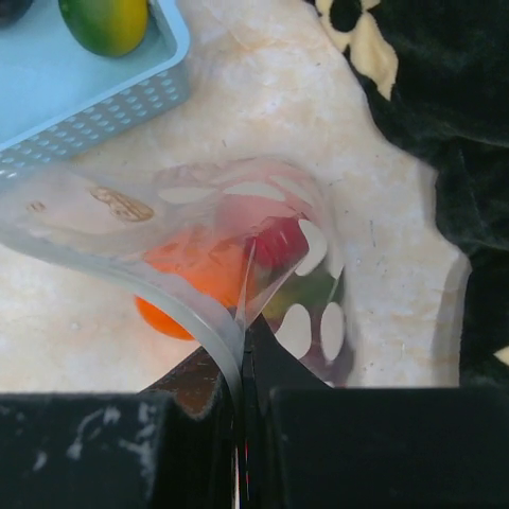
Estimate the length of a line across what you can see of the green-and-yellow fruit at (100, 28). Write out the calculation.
Real span ≈ 5.9 cm
Edge pixels: (69, 28), (145, 28)
Apparent span = 145 − 69 = 76 px
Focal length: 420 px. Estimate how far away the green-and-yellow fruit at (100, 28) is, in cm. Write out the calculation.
Distance from the camera = focal length × real span / apparent span = 420 × 5.9 / 76 = 32.6 cm
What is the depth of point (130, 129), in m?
0.367
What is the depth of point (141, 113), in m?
0.342
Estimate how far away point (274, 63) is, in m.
0.370
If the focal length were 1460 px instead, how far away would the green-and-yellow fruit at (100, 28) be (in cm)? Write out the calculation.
Distance from the camera = focal length × real span / apparent span = 1460 × 5.9 / 76 = 113.3 cm
